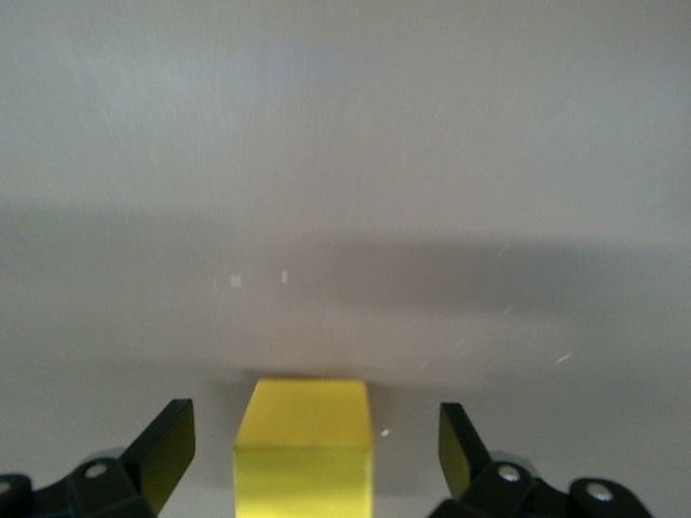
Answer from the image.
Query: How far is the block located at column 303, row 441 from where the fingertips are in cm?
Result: 1.6cm
